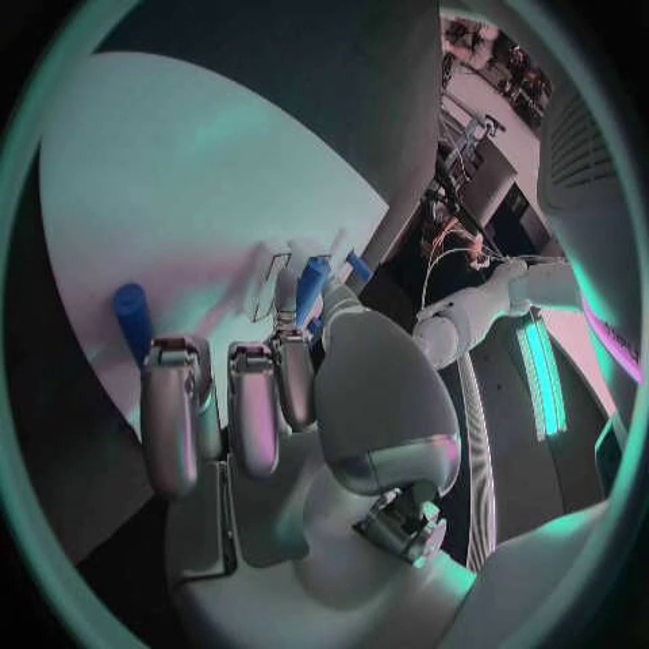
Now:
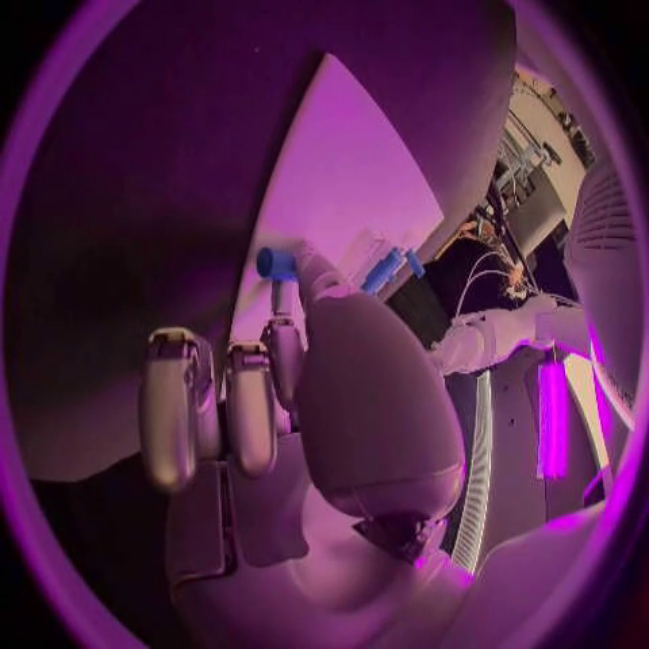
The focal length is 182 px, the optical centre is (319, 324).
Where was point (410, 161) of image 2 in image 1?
[296, 135]
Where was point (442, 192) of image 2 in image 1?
[375, 177]
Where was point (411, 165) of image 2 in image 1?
[302, 141]
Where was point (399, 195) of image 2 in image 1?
[298, 190]
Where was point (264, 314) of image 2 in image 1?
hidden
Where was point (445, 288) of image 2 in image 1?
[408, 281]
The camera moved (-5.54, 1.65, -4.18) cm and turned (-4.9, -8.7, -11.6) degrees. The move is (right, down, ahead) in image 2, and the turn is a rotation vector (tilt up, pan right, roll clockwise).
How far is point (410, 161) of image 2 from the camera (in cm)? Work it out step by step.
In image 1: (296, 135)
Lens distortion: too large to triangulate
Depth ≈ 11.0 cm
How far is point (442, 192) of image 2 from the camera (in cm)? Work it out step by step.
In image 1: (375, 177)
Lens distortion: too large to triangulate
Depth ≈ 19.5 cm
